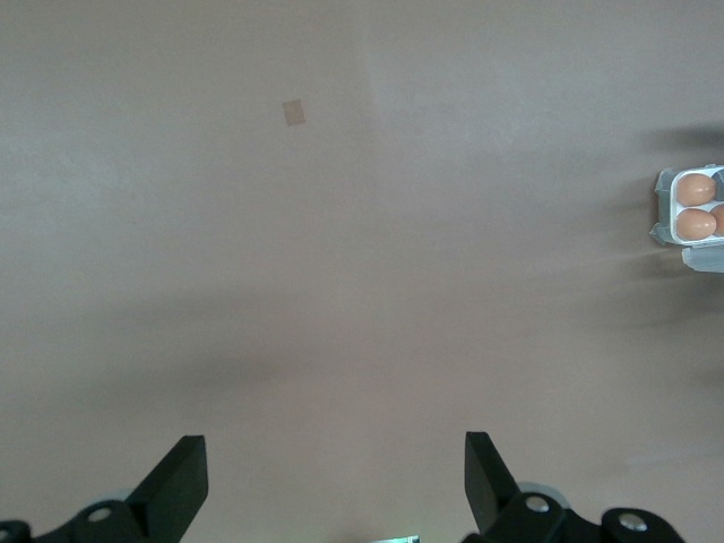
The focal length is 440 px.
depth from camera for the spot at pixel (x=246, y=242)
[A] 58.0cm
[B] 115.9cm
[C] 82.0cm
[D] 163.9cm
A

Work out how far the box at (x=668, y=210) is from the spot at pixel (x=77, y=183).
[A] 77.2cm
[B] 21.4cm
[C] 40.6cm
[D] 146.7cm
A

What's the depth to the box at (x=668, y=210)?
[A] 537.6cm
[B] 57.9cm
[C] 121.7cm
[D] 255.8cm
B

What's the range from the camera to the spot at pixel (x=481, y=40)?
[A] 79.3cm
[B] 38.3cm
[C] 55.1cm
C

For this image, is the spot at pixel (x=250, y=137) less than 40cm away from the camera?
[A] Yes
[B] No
B

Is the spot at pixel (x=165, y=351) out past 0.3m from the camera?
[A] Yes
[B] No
A

